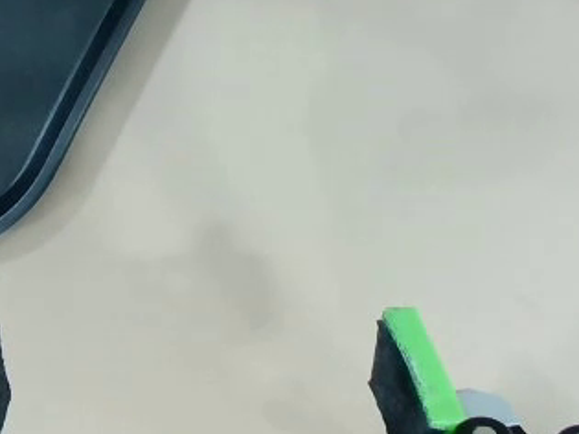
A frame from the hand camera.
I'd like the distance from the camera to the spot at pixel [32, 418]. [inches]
9.6 inches

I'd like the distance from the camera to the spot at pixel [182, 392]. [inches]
9.8 inches

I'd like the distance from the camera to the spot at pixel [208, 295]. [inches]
9.9 inches

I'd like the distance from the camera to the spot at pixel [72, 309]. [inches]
9.7 inches

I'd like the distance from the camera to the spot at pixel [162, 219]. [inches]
9.8 inches

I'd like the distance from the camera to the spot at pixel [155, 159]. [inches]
9.8 inches

